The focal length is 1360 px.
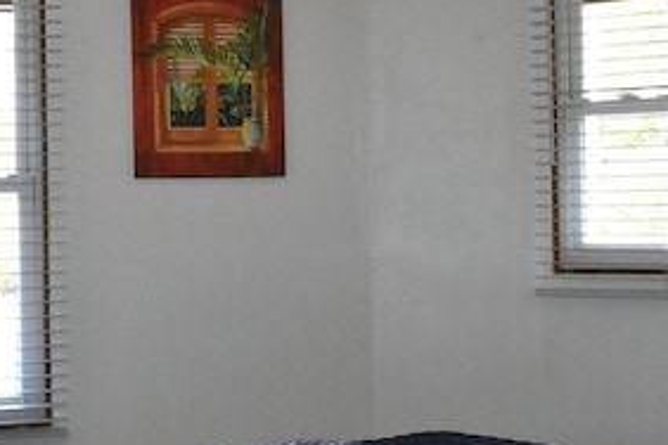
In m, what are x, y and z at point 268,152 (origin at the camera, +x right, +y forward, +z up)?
(-0.19, 4.00, 0.21)

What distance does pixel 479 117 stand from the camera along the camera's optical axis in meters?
4.09

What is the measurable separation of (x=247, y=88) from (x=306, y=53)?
0.72 ft

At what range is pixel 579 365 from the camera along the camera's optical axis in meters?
4.02

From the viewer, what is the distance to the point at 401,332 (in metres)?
4.13

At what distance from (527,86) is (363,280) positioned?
747mm

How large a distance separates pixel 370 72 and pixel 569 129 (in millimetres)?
604

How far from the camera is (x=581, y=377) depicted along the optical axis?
402 cm

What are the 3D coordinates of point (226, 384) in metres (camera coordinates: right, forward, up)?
(-0.31, 3.96, -0.47)

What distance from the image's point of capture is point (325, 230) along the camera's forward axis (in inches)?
161

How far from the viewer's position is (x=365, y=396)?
4134 millimetres

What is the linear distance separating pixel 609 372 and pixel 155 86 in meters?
1.53

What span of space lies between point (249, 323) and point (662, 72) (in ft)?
4.51

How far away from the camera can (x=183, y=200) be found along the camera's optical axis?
3911mm

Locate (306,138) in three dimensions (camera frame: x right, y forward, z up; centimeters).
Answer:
(-8, 406, 25)

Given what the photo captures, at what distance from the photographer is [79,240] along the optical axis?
149 inches

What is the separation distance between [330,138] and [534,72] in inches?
24.5

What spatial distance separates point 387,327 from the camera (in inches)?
163
